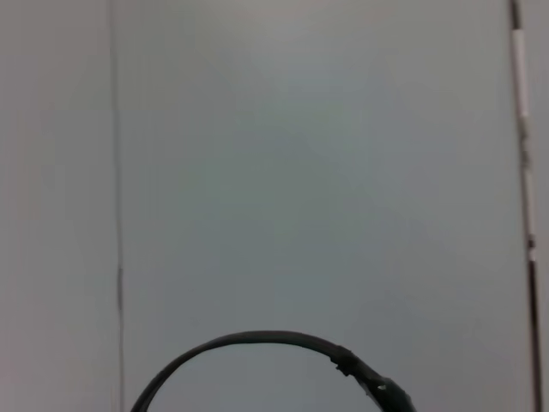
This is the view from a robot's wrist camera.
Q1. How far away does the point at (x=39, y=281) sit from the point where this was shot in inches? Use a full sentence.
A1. The point at (x=39, y=281) appears at a camera distance of 23.6 inches.

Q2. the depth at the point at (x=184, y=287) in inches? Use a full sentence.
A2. The estimated depth of the point at (x=184, y=287) from the camera is 20.1 inches.

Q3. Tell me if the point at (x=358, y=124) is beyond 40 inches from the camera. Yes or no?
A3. No.

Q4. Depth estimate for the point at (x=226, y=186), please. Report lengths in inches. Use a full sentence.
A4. The z-distance from the camera to the point at (x=226, y=186) is 19.1 inches.

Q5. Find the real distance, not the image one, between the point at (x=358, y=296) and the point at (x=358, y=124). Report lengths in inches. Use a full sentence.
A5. The distance of the point at (x=358, y=296) from the point at (x=358, y=124) is about 5.5 inches.

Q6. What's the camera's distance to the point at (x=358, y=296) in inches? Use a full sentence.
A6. From the lens, the point at (x=358, y=296) is about 16.5 inches away.

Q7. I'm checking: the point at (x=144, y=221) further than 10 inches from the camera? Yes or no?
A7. Yes.

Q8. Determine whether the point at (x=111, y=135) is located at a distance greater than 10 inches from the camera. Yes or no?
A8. Yes.

